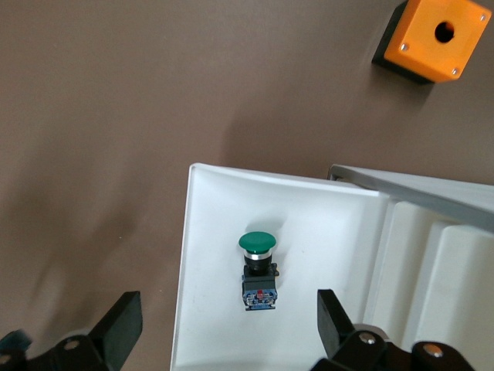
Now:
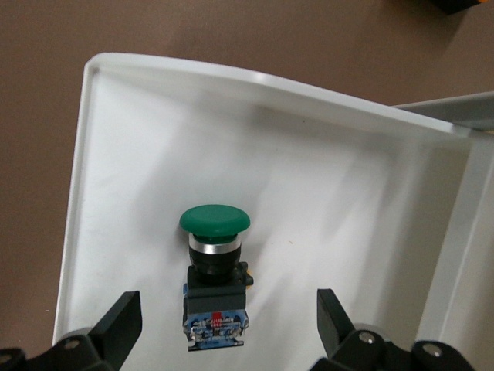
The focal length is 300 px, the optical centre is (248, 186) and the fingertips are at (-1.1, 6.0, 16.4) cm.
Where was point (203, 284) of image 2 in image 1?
[252, 275]
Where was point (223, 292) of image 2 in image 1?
[263, 279]
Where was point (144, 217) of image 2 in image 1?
[220, 239]
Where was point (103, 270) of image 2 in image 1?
[199, 267]
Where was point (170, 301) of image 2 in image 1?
[235, 283]
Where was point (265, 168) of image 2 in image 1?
[286, 211]
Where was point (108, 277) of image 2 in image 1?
[202, 271]
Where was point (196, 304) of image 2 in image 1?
[249, 285]
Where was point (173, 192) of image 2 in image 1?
[234, 225]
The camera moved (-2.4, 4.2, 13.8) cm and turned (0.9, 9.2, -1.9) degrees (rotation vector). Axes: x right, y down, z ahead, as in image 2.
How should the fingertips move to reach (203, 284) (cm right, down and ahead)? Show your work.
Match in image 1: (252, 275)
Lens distortion: small
Corrected for the turn = (252, 275) rotated by (-0.9, -9.2, 1.9) degrees = (200, 281)
Disparity in x = 200 - 203 = -3 px, too small to triangulate
Estimated depth ≈ 16.4 cm
Right of the camera = (x - centre x) * depth / focal length = (203 - 248) * 16.4 / 300 = -2.5 cm
Down from the camera = (y - centre y) * depth / focal length = (284 - 186) * 16.4 / 300 = 5.4 cm
Offset = (right, down, depth) - fingertips = (-2.5, 5.4, 16.4) - (-1.1, 6.0, 16.4) = (-1.4, -0.6, 0.0) cm
Between the fingers? yes
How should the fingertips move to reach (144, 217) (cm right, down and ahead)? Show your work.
Match in image 1: (220, 239)
Lens distortion: small
Corrected for the turn = (220, 239) rotated by (-0.9, -9.2, 1.9) degrees = (168, 244)
Disparity in y = 244 - 217 = 27 px
Pixels from centre = 244 - 186 = 58 px
Depth = (focal length * move down - pixels from centre * move ahead) / disparity = (300 * 4.2 - 58 * 13.8) / 27 = (1260 - 800.4) / 27 = 459.6 / 27 = 17.0 cm
Right of the camera = (x - centre x) * depth / focal length = (144 - 248) * 17.0 / 300 = -5.9 cm
Down from the camera = (y - centre y) * depth / focal length = (217 - 186) * 17.0 / 300 = 1.8 cm
Offset = (right, down, depth) - fingertips = (-5.9, 1.8, 17.0) - (-1.1, 6.0, 16.4) = (-4.8, -4.2, 0.6) cm
Between the fingers? no
